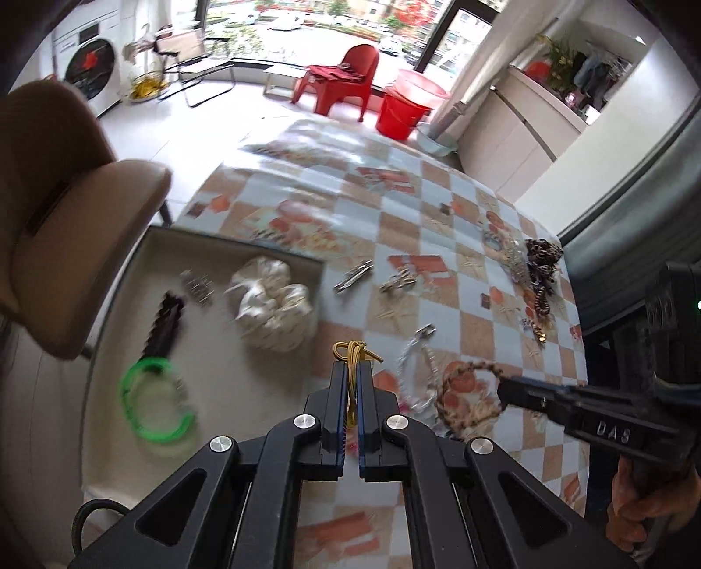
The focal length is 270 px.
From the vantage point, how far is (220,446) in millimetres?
64

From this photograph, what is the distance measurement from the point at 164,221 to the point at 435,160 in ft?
2.28

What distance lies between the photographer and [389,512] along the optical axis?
216mm

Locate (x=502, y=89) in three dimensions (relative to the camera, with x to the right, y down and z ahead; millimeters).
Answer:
(941, -1331, 1122)

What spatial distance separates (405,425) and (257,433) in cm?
19.2

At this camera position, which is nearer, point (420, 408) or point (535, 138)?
point (420, 408)

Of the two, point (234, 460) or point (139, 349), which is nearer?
point (234, 460)

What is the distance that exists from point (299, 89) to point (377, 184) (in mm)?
1614

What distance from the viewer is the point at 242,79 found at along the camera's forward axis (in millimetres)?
1456

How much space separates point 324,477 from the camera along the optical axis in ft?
0.22

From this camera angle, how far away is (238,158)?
35.3cm

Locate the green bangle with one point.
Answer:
(155,400)

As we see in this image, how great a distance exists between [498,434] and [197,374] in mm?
366

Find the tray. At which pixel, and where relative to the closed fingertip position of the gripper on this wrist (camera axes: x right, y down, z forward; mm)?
(132, 280), offset (-233, -54, 84)

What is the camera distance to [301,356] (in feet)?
0.85

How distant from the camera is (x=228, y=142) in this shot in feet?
3.76

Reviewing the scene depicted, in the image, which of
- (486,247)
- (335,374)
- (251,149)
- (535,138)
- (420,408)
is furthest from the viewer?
(535,138)

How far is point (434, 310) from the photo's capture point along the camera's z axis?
34.1 centimetres

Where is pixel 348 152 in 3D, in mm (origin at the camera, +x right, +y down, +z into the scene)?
(-8, -260, 427)
